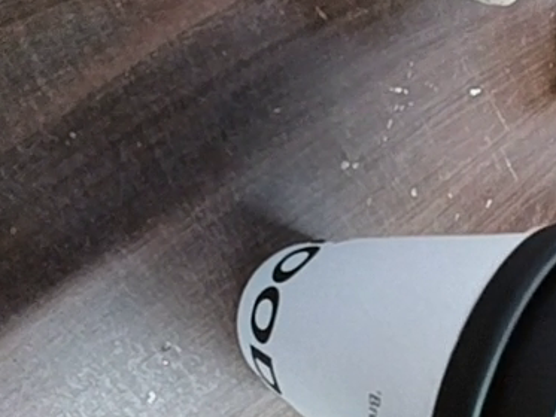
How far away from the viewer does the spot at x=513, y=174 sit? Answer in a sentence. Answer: The camera sees the spot at x=513, y=174 at a depth of 28.2 centimeters.
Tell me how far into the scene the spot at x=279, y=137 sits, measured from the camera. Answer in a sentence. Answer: The distance from the camera to the spot at x=279, y=137 is 19.5 centimeters.
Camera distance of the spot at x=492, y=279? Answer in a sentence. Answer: The distance from the camera to the spot at x=492, y=279 comes out to 9.3 centimeters.
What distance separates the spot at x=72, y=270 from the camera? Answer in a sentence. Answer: The scene depth at the spot at x=72, y=270 is 15.4 centimeters.
